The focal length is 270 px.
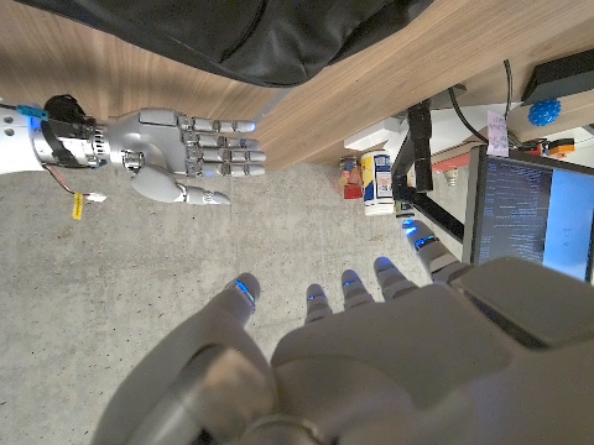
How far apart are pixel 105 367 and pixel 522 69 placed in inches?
44.58

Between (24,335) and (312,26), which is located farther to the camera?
(24,335)

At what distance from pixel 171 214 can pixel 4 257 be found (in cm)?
35.9

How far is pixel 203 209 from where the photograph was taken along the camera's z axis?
0.878m

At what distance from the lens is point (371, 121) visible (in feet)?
2.053

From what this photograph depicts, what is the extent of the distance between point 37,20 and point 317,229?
91.8 cm

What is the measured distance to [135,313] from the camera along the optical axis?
29.60 inches

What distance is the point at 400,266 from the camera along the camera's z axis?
140.8 centimetres

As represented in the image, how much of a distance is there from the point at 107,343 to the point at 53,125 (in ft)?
1.878

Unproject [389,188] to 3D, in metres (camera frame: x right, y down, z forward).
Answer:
(0.336, -0.112, 0.997)

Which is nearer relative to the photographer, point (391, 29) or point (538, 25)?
point (391, 29)

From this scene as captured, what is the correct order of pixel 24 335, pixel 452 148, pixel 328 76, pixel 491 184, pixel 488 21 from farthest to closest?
pixel 452 148 → pixel 24 335 → pixel 491 184 → pixel 328 76 → pixel 488 21

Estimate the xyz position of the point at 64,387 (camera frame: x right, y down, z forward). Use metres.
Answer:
(-0.561, 0.369, 0.658)

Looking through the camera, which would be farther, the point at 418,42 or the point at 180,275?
the point at 180,275

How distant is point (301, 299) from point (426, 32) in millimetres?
868

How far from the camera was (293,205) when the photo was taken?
42.20 inches

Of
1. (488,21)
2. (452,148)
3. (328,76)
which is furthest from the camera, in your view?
(452,148)

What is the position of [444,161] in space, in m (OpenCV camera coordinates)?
(0.584, -0.220, 1.081)

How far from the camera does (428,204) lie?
810 mm

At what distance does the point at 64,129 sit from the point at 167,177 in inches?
4.97

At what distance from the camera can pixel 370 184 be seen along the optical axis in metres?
1.015

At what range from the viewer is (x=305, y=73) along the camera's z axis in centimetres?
31.2

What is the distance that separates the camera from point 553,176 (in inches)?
26.14
